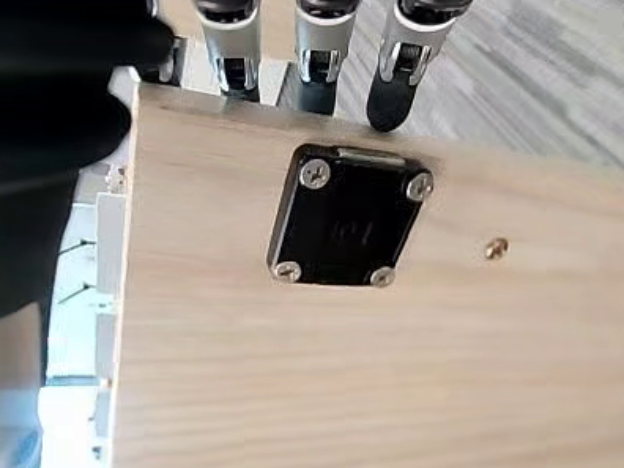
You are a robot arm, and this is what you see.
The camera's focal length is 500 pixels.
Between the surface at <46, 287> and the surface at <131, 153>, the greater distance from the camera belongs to the surface at <131, 153>.
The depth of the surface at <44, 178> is 6.0 centimeters.
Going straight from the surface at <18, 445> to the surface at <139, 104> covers 7.3 centimeters.
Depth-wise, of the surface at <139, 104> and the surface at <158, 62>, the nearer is the surface at <158, 62>.
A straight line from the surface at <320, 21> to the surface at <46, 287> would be 10.2 centimeters long.
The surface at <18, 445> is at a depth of 9.2 centimeters.
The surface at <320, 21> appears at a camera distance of 13.8 centimeters.
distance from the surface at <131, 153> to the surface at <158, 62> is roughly 4.2 centimeters
